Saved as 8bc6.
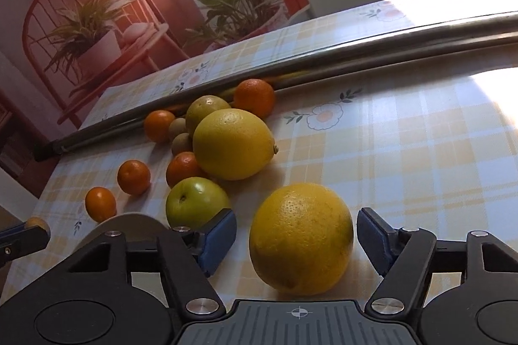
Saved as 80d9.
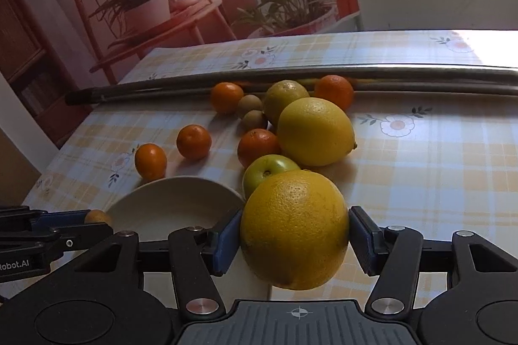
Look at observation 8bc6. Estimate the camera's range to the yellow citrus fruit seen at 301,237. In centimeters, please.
12.1 centimetres
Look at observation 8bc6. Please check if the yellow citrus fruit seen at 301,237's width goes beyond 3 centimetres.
Yes
